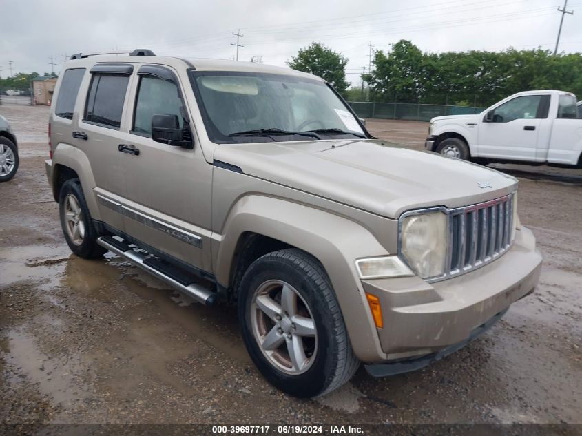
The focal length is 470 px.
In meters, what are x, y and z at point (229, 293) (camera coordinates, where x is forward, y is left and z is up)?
(3.17, 0.42, -0.51)

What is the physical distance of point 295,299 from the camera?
2.63 meters

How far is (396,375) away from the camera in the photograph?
3062 mm

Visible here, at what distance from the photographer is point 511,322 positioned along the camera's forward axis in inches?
149

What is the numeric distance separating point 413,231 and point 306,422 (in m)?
1.21

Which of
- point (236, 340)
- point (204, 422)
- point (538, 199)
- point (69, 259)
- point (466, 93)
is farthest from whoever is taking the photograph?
point (466, 93)

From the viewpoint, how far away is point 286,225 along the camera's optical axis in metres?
2.57

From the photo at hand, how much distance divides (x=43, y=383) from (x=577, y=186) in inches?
408

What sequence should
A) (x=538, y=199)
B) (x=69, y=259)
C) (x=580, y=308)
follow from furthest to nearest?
(x=538, y=199)
(x=69, y=259)
(x=580, y=308)

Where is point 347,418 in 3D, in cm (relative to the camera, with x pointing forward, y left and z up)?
(262, -31, -111)

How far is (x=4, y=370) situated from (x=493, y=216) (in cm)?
320

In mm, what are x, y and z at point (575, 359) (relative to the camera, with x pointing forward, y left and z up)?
(3271, -1977, -981)

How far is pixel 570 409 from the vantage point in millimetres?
2744

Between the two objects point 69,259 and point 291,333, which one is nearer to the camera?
point 291,333

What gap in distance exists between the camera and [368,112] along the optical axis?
43438mm

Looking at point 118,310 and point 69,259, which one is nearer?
point 118,310

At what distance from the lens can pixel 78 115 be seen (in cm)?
463

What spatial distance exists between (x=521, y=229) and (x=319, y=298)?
1.86 meters

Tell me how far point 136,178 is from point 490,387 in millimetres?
2955

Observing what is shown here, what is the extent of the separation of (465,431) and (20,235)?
18.0 ft

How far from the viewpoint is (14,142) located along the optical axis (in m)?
9.15

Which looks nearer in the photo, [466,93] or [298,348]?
[298,348]

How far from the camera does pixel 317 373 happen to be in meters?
2.52
